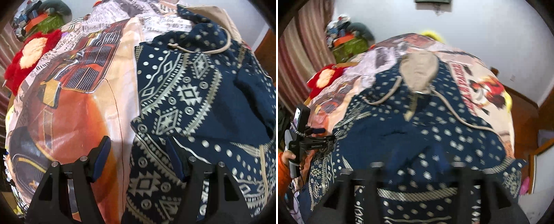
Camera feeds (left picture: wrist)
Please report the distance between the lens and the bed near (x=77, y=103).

4.9 in

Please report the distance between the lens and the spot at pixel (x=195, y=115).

5.1 in

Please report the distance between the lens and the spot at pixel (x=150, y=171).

4.3 in

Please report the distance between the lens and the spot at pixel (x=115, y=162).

5.1 in

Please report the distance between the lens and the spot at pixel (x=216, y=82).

4.7 in

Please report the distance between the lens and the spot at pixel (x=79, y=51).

6.2 in

